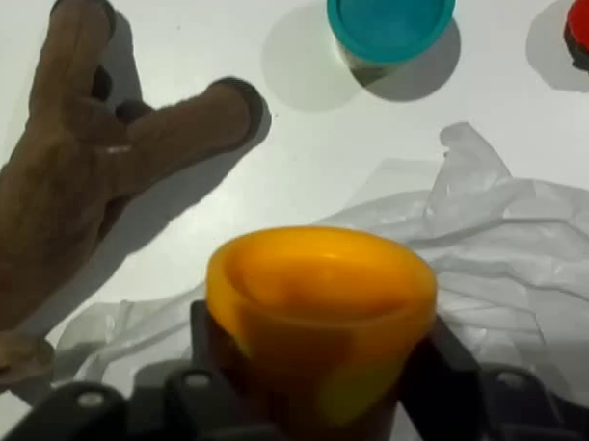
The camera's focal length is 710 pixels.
Farther one, point x=92, y=179 or the orange-lidded cup at x=325, y=279?
1: the orange-lidded cup at x=325, y=279 2: point x=92, y=179
Answer: 2
What's the depth to point x=199, y=417?
1: 11.1 cm 2: 19.1 cm 3: 56.6 cm 4: 32.9 cm
Answer: 1
Which lies at a shorter distance from the camera: point x=250, y=409 or point x=512, y=230?
1: point x=250, y=409 2: point x=512, y=230
Answer: 1
Estimate the camera's range to point x=230, y=230.
1: 35.4 cm 2: 59.3 cm 3: 21.2 cm
Answer: 1
What's the camera depth reading for point x=108, y=163?
1: 40.2 cm 2: 27.6 cm 3: 18.9 cm
Answer: 2
